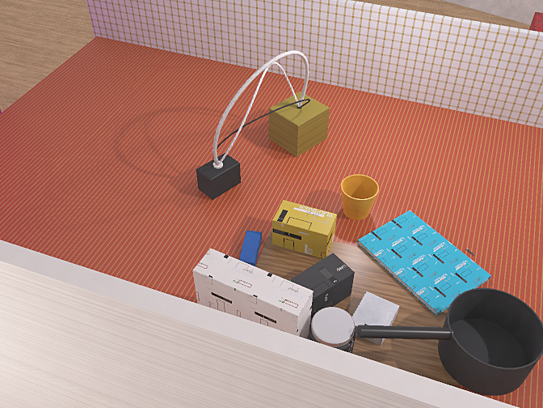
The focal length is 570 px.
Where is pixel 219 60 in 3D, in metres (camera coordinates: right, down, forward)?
(-0.168, -0.462, 1.837)

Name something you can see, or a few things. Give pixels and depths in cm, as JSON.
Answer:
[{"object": "cup", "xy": [359, 191], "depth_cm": 134.9}, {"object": "box", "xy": [375, 313], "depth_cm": 110.7}]

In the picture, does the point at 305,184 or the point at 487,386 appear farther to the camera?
the point at 305,184

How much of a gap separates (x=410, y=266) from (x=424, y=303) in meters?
0.090

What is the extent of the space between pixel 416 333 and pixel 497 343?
0.211m

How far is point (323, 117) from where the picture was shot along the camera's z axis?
1485mm

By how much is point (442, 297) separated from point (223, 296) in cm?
45.4

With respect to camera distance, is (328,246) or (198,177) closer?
(328,246)

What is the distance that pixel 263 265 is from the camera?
1228 millimetres

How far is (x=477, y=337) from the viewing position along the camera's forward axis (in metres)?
1.096

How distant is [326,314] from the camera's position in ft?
3.312

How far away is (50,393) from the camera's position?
69.1 cm

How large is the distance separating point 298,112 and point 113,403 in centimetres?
97.8

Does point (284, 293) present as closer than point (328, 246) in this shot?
Yes

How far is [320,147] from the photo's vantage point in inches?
59.93

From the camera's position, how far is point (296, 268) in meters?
1.223

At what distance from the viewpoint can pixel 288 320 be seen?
970 millimetres

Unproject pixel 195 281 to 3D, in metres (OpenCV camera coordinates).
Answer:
(-0.137, 0.140, 1.036)
